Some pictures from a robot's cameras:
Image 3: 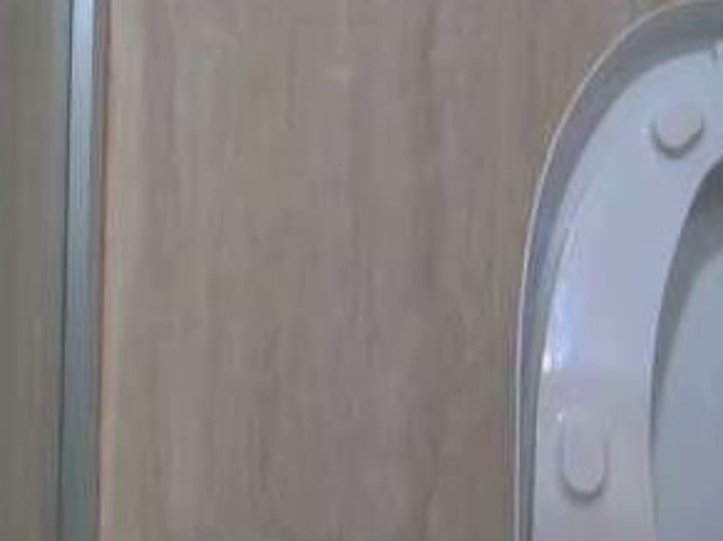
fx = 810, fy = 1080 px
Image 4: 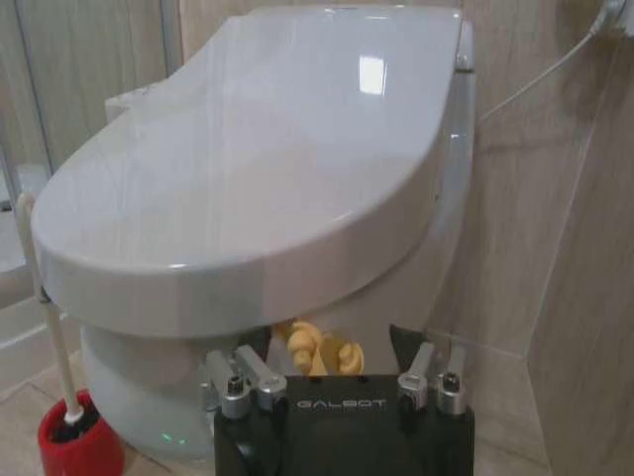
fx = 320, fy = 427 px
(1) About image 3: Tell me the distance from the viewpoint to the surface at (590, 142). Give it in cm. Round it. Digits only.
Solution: 62
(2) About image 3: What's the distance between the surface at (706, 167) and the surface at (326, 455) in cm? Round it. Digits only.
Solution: 42
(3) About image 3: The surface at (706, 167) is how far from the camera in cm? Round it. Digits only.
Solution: 60
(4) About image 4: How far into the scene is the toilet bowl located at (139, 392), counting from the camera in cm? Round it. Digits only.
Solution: 20
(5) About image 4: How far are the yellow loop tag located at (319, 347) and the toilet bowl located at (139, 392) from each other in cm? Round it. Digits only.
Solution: 12
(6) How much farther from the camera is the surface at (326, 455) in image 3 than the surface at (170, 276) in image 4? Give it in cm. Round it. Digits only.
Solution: 66
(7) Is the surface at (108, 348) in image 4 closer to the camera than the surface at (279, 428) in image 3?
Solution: yes
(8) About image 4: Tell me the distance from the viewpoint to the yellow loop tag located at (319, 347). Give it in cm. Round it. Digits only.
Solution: 19
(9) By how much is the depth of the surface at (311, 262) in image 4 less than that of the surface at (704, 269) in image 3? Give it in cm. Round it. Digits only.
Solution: 44
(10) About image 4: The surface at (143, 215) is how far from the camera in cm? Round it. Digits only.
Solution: 21
